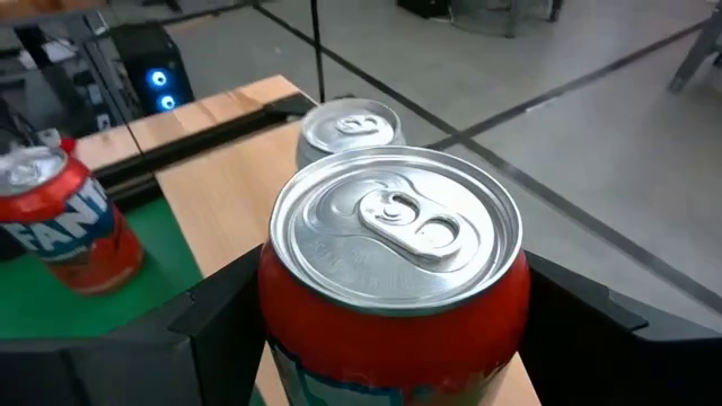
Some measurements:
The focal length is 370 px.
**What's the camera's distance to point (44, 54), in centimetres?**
210 cm.

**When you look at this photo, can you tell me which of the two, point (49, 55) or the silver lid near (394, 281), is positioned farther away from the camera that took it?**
Point (49, 55).

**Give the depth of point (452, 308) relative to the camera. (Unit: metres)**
0.07 m.

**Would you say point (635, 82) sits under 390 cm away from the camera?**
Yes.

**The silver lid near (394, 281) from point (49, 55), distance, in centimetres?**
288 cm.

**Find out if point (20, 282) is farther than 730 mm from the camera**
No.

